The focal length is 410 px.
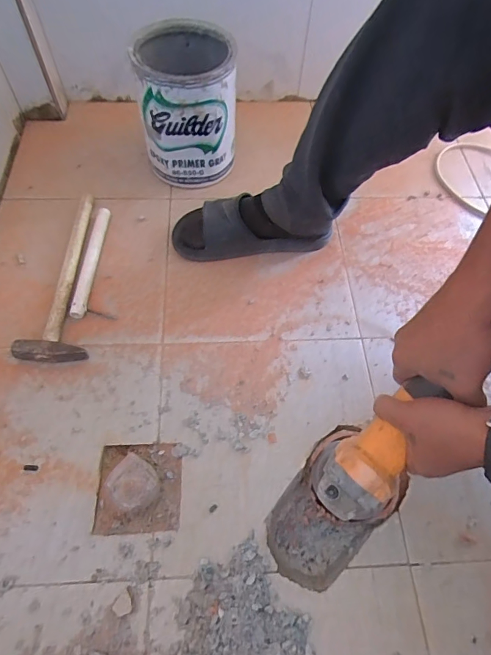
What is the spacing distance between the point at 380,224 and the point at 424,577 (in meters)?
0.56

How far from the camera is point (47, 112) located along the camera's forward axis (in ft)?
2.96

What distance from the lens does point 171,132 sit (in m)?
0.70

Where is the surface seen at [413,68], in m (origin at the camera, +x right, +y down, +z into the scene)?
(0.167, -0.257, 0.403)

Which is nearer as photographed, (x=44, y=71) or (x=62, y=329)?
(x=62, y=329)

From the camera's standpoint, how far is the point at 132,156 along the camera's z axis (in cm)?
84.0

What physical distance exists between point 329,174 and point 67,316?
1.420 ft

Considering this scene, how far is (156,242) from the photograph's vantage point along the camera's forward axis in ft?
2.36

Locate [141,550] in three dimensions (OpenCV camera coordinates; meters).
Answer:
(-0.122, 0.261, 0.477)

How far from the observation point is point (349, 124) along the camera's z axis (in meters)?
0.48

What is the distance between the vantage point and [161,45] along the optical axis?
707 mm

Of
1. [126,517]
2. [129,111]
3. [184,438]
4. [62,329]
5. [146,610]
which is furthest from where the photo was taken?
[129,111]

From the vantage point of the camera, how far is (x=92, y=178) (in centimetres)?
78.2

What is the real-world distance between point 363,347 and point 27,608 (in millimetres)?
533

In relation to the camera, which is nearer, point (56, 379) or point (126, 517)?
point (126, 517)

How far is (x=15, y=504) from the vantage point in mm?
496

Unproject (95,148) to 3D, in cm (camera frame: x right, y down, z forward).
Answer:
(-31.4, -37.4, 85.3)

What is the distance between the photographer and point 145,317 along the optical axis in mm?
632

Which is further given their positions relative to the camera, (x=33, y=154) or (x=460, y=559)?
(x=33, y=154)

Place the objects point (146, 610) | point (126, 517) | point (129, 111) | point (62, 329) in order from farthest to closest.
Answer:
point (129, 111) > point (62, 329) > point (126, 517) > point (146, 610)

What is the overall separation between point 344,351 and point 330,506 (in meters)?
0.23

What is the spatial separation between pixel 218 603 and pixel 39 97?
3.352 feet

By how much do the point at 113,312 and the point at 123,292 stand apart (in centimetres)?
4.0
